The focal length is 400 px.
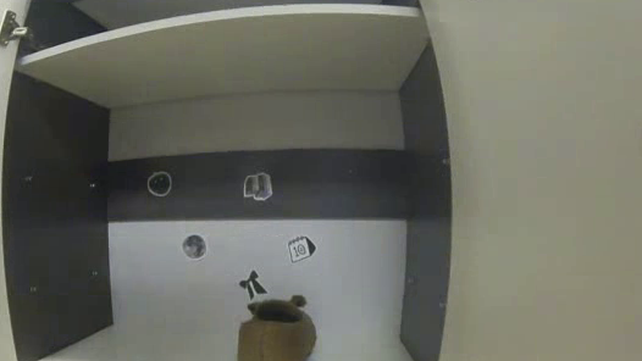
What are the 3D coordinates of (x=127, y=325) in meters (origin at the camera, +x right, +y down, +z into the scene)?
(-0.327, 0.273, 0.562)

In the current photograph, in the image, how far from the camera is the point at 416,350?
0.459 meters

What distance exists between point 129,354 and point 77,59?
45.7cm

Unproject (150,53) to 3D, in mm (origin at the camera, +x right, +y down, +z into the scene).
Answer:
(-194, -192, 434)

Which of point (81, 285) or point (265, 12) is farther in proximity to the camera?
point (81, 285)

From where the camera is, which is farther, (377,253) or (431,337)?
(377,253)

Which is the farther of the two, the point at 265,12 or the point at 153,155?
the point at 153,155

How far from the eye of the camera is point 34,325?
35.9 centimetres

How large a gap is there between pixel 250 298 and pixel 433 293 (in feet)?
0.987

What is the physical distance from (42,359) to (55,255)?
167 millimetres

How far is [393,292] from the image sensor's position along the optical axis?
59.5 cm

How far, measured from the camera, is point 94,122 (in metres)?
0.574

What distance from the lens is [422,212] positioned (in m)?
0.509

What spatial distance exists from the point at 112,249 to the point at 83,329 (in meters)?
0.174

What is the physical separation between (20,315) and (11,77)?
34.4cm

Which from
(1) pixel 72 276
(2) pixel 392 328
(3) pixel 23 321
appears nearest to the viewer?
(3) pixel 23 321

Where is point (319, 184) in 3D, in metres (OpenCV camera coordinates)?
(-0.003, 0.007, 0.616)

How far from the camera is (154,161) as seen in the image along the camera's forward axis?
24.26 inches

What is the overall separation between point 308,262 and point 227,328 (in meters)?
0.182

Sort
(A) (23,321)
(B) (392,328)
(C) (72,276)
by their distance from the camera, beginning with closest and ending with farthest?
1. (A) (23,321)
2. (C) (72,276)
3. (B) (392,328)

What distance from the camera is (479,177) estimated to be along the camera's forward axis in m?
0.298

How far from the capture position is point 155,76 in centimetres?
51.3

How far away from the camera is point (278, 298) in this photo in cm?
59.0
